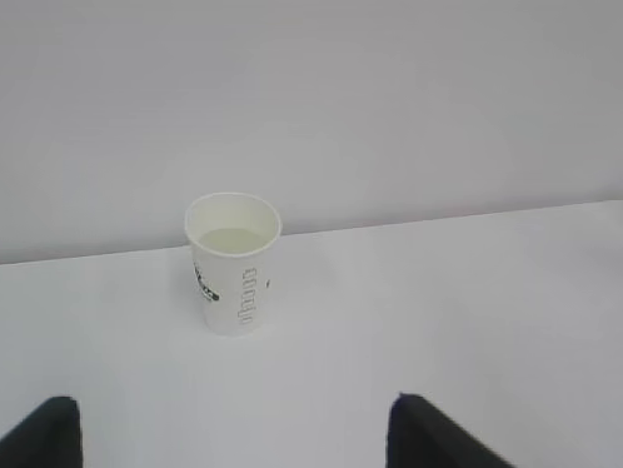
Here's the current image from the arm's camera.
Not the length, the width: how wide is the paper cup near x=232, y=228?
2.5 inches

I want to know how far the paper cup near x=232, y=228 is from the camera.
22.7 inches

